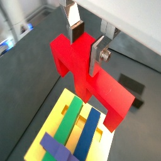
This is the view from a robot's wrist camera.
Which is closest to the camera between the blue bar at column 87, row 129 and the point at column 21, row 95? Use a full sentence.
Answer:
Between the blue bar at column 87, row 129 and the point at column 21, row 95, the one that comes first in depth is the blue bar at column 87, row 129.
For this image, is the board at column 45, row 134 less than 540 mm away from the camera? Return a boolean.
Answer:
True
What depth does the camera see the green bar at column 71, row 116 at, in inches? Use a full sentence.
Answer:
The green bar at column 71, row 116 lies at roughly 13.4 in from the camera.
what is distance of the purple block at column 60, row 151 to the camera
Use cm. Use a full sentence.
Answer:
The depth of the purple block at column 60, row 151 is 24.9 cm.
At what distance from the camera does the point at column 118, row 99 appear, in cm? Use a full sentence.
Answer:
Relative to the camera, the point at column 118, row 99 sits at a depth of 14.2 cm.
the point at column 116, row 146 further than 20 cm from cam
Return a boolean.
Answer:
True
